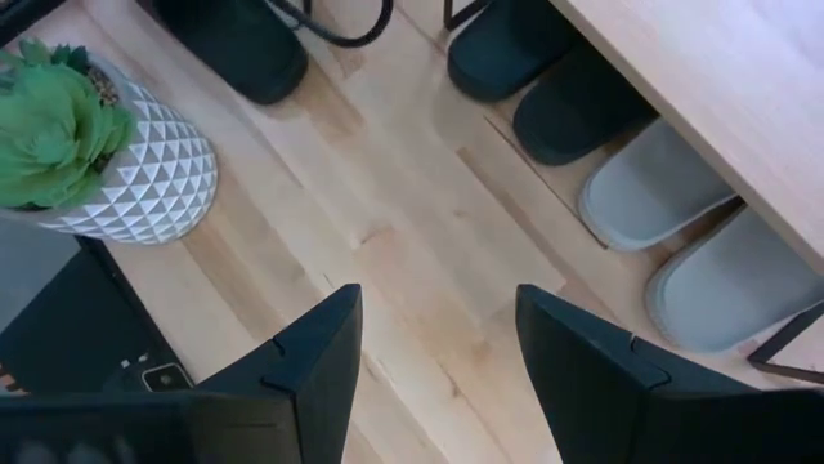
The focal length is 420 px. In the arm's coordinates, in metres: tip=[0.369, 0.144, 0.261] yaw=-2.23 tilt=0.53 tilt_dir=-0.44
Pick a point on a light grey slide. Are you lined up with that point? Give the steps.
Light grey slide: pixel (653, 187)
Spot straight below the gripper: (460, 301)
Error right in the picture ≈ 0.163 m
Error up in the picture ≈ 0.096 m
Picture right, in the arm's axes = (cos(yaw), sin(yaw)) = (cos(-2.23), sin(-2.23)) = (-0.612, -0.790)
Picture up, in the arm's axes = (-sin(yaw), cos(yaw)) = (0.790, -0.612)
Move = error right * picture right + error up * picture up = 0.163 * (-0.612, -0.790) + 0.096 * (0.790, -0.612) = (-0.024, -0.188) m
Target = tip + move = (0.369, 0.144) + (-0.024, -0.188) = (0.345, -0.044) m
Distance to move = sqrt((-0.024)^2 + (-0.188)^2) = 0.190 m
Lined up (within 0.02 m)? 0.190 >= 0.02, so no
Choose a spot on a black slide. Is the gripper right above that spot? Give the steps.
Black slide: pixel (585, 105)
Spot straight below the gripper: (460, 301)
Error right in the picture ≈ 0.111 m
Error up in the picture ≈ 0.169 m
Picture right, in the arm's axes = (cos(yaw), sin(yaw)) = (cos(-2.23), sin(-2.23)) = (-0.612, -0.790)
Picture up, in the arm's axes = (-sin(yaw), cos(yaw)) = (0.790, -0.612)
Move = error right * picture right + error up * picture up = 0.111 * (-0.612, -0.790) + 0.169 * (0.790, -0.612) = (0.066, -0.191) m
Target = tip + move = (0.369, 0.144) + (0.066, -0.191) = (0.435, -0.047) m
Distance to move = sqrt(0.066^2 + (-0.191)^2) = 0.202 m
Lined up (within 0.02 m)? 0.202 >= 0.02, so no
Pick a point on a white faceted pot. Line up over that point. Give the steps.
White faceted pot: pixel (149, 204)
Spot straight below the gripper: (460, 301)
Error right in the picture ≈ -0.239 m
Error up in the picture ≈ 0.073 m
Picture right, in the arm's axes = (cos(yaw), sin(yaw)) = (cos(-2.23), sin(-2.23)) = (-0.612, -0.790)
Picture up, in the arm's axes = (-sin(yaw), cos(yaw)) = (0.790, -0.612)
Move = error right * picture right + error up * picture up = -0.239 * (-0.612, -0.790) + 0.073 * (0.790, -0.612) = (0.204, 0.144) m
Target = tip + move = (0.369, 0.144) + (0.204, 0.144) = (0.573, 0.288) m
Distance to move = sqrt(0.204^2 + 0.144^2) = 0.250 m
Lined up before moving (within 0.02 m)? 0.250 >= 0.02, so no
